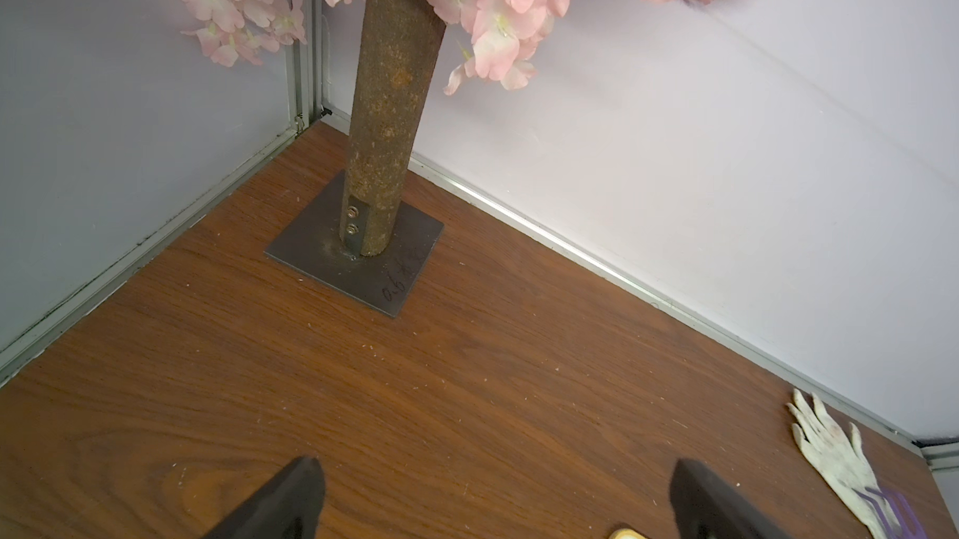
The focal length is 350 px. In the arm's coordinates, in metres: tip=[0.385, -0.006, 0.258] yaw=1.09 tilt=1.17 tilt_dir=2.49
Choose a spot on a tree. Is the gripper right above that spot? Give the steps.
Tree: pixel (388, 113)
Where the gripper would land: (380, 525)
Error right in the image ≈ -0.061 m (as if seen from straight overhead; perspective puts the point's pixel right of the landing spot)
Error up in the image ≈ 0.223 m
Image right, in the arm's axes = (cos(yaw), sin(yaw)) = (cos(1.09), sin(1.09)) = (0.462, 0.887)
Image up, in the arm's axes = (-sin(yaw), cos(yaw)) = (-0.887, 0.462)
Move = error right × image right + error up × image up = -0.061 × (0.462, 0.887) + 0.223 × (-0.887, 0.462) = (-0.226, 0.049) m
Goal = tip + move = (0.385, -0.006) + (-0.226, 0.049) = (0.159, 0.043) m
Length of the move = √((-0.226)² + 0.049²) = 0.231 m
Lined up (within 0.02 m)? 0.231 ≥ 0.02, so no
